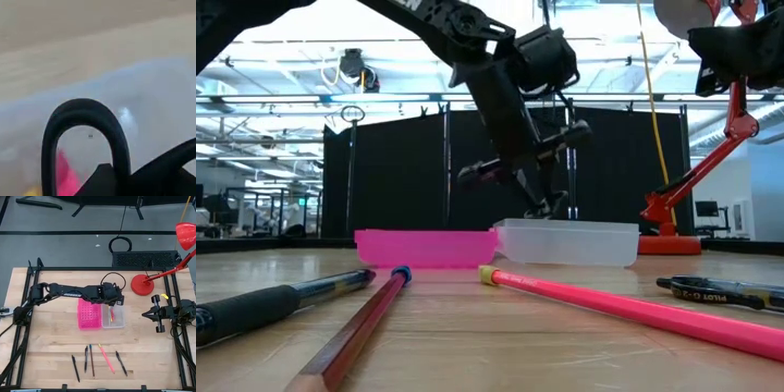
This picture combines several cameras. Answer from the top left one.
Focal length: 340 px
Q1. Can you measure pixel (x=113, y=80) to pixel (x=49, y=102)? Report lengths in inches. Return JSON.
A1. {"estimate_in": 1.4}

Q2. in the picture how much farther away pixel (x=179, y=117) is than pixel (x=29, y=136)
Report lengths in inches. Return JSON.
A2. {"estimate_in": 1.1}

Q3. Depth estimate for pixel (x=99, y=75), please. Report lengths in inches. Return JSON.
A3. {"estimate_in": 7.2}

